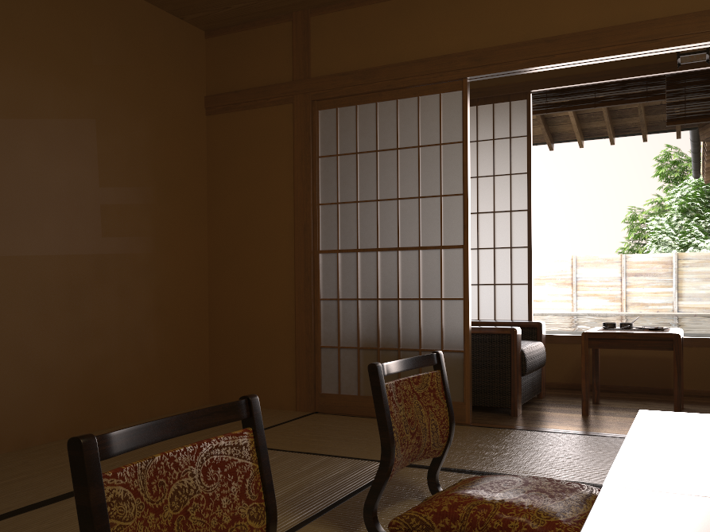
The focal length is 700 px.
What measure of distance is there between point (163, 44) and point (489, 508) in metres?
3.57

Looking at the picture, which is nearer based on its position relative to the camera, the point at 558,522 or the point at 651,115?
the point at 558,522

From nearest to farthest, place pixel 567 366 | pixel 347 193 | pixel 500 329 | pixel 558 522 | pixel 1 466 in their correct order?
pixel 558 522 < pixel 1 466 < pixel 500 329 < pixel 567 366 < pixel 347 193

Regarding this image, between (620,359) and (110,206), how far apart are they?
3.67 meters

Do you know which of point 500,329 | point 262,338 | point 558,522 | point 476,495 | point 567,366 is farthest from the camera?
point 567,366

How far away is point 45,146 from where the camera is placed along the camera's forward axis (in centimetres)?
358

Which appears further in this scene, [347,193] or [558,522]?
[347,193]

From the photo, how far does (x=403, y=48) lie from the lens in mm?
4151

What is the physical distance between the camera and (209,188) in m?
4.74

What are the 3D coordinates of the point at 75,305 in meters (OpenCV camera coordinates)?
(-1.48, 0.21, 3.72)

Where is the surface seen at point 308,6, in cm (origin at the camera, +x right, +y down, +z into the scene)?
(-28, -159, 439)

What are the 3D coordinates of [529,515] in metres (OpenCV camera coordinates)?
(0.47, 0.67, 1.86)

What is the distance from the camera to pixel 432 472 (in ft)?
8.04

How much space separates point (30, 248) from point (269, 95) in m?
1.80

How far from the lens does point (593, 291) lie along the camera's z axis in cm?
1107

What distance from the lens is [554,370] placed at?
536cm

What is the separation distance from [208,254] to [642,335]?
2.76m

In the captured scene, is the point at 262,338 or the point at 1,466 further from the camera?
the point at 262,338

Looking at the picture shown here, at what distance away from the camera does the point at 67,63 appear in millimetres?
3725

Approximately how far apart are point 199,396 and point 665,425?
323 cm

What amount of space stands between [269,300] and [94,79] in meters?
1.65

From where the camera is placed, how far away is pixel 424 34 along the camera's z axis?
13.4 feet

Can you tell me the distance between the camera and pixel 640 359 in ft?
16.7
